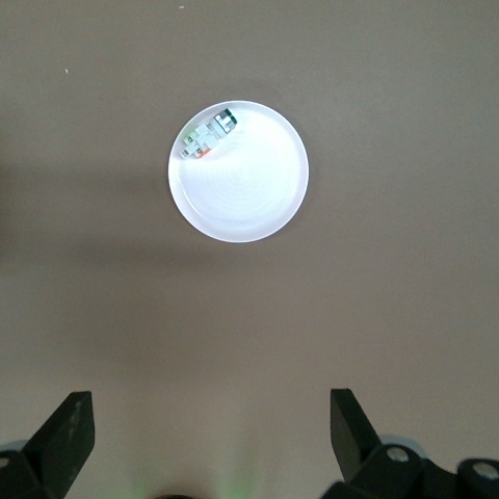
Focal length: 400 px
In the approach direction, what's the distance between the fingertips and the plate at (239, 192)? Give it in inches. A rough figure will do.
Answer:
about 16 inches
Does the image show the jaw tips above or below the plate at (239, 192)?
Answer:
below
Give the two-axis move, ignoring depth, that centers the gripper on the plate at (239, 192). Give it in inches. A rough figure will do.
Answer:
1 inch to the right, 4 inches up
